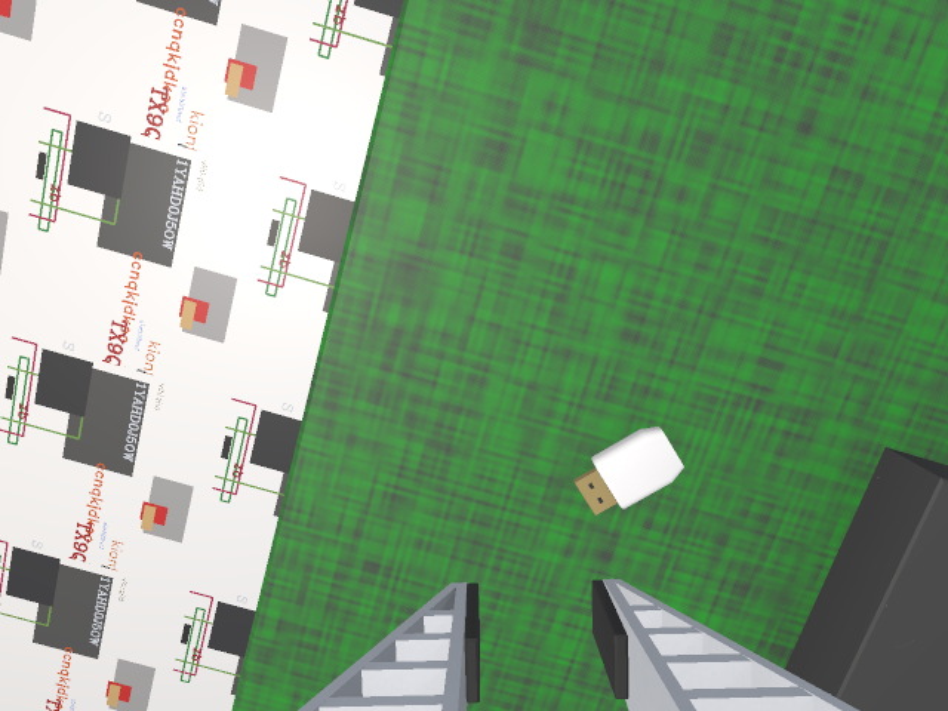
How far forward is the plug at (630, 470), measured from the fingertips along where the gripper points? Tell me briefly. -> Approximately 7.7 centimeters.
The gripper tips — how far from the point at (661, 159)? Tell me briefly. -> Estimated at 14.0 centimeters.
What's the approach distance from the fingertips to the point at (938, 334)? Tell me briefly. -> Still 7.9 centimeters.
is the plug at (630, 470) left of the jaws -> No.
How much should the hand move up or down, in its own frame, to line up with the plug at (630, 470)? Answer in a sentence. -> You need 1.0 centimeters up.
